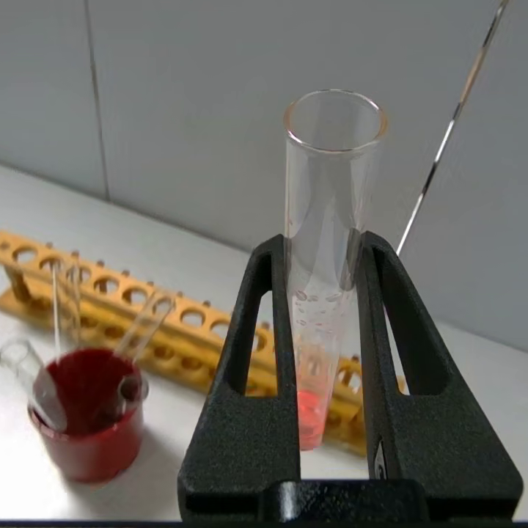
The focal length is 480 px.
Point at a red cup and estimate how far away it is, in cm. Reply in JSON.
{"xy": [93, 449], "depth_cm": 34.4}
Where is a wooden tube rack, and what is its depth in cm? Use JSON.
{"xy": [169, 358], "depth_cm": 48.2}
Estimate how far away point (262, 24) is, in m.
0.452
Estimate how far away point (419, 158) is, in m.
0.479
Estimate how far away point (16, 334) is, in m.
0.488
